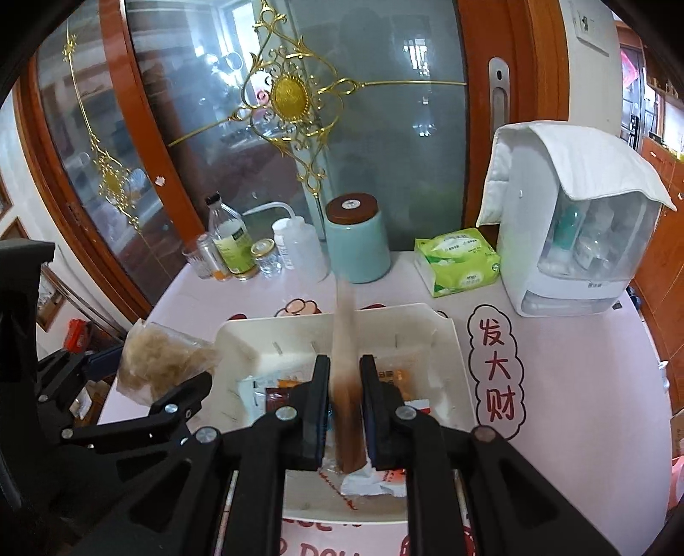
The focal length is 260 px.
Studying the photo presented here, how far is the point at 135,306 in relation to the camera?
3.322ft

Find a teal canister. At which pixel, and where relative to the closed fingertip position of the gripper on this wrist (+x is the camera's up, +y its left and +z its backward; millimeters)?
(356, 244), offset (117, -22, -288)

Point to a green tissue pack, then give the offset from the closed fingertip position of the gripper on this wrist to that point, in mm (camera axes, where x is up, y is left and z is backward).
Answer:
(457, 261), offset (89, -182, -259)

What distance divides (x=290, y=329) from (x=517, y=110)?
51.0cm

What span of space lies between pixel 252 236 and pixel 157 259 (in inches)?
20.35

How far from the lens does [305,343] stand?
37.6cm

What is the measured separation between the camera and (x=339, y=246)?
431 mm

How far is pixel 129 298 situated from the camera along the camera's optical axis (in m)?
0.975

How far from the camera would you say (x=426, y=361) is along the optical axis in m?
0.349

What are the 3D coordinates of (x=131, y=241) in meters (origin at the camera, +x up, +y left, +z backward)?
(0.194, 0.780, -0.717)

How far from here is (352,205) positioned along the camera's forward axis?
41.0 cm

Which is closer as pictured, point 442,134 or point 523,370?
point 523,370

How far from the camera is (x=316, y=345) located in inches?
14.92

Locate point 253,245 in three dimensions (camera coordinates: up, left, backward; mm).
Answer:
(102, 187, -522)

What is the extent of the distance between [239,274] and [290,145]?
11.37 inches

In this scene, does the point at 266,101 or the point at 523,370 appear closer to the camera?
the point at 523,370

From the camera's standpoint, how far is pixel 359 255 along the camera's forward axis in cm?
43.4

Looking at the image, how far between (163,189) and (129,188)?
23.1 centimetres

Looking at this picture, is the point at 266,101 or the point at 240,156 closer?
the point at 266,101

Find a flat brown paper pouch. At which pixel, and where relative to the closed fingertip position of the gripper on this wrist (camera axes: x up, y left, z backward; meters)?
(347,377), offset (0.003, -0.001, 0.027)
